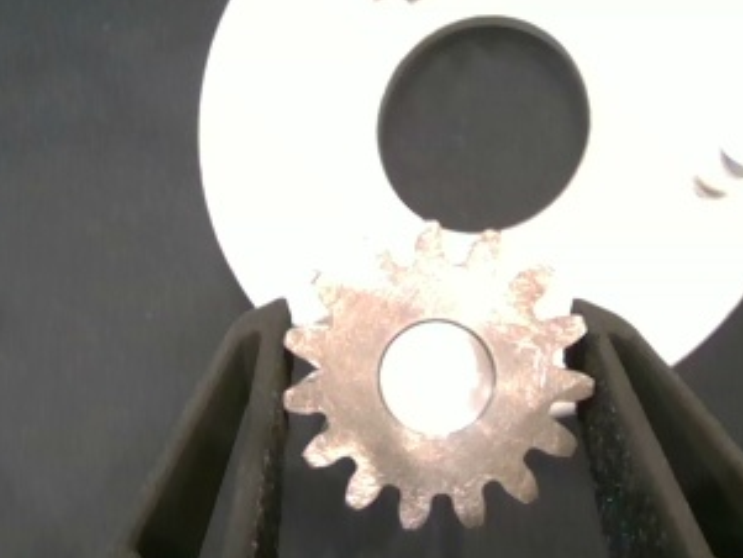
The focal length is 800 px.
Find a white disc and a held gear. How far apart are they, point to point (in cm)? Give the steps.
White disc: pixel (292, 139), depth ≈ 19.3 cm
Held gear: pixel (435, 406), depth ≈ 10.8 cm
Gap across the image ≈ 6.5 cm
Depth gap = 19.3 − 10.8 = 8.5 cm
Straight-line distance = √(gap across the image² + depth gap²) = √(6.5² + 8.5²) = 10.7 cm
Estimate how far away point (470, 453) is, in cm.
10.7
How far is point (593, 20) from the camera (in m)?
0.178
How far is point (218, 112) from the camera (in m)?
0.195
